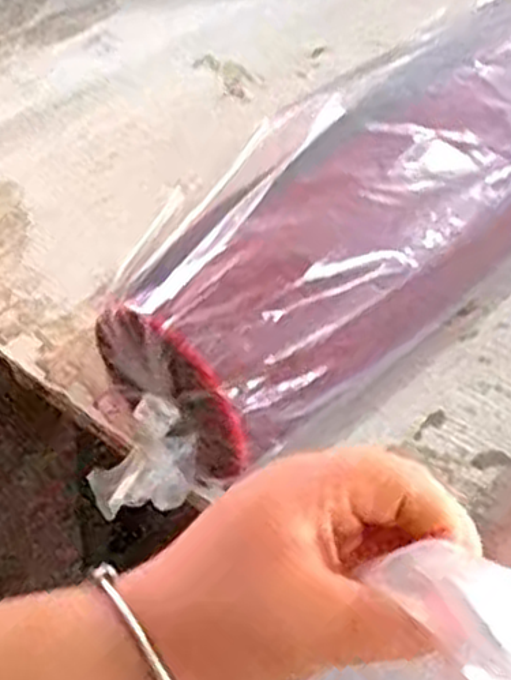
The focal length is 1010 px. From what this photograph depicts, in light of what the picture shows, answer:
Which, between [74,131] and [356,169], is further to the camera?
[74,131]

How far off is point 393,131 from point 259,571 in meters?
0.39

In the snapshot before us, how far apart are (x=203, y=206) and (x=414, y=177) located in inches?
4.99

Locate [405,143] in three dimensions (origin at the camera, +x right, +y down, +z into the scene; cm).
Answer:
(8.9, -11.8, 62.6)

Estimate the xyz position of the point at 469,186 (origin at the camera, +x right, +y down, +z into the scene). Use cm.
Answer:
(12.8, -9.3, 63.3)

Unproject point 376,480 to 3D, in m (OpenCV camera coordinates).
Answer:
(0.036, 0.042, 0.305)

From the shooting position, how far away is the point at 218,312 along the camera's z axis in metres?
0.56

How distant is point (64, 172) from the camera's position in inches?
30.90

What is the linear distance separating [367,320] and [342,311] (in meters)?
0.02

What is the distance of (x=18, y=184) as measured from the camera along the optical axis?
2.568ft

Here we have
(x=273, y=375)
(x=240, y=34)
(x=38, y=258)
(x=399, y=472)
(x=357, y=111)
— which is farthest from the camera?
(x=240, y=34)

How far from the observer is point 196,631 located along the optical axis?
30.7 cm

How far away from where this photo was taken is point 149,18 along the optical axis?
0.89 m

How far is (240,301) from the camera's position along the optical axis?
1.846 ft

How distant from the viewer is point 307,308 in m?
0.57

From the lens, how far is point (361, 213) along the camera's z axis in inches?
23.47

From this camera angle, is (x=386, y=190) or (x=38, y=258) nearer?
(x=386, y=190)

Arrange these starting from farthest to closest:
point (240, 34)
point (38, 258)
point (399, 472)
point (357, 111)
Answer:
point (240, 34) > point (38, 258) > point (357, 111) > point (399, 472)

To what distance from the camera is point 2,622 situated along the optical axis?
1.007ft

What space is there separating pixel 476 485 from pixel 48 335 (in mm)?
300

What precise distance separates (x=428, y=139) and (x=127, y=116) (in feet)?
0.94

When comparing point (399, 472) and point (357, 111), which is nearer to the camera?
point (399, 472)

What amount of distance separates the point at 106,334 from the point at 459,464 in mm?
235
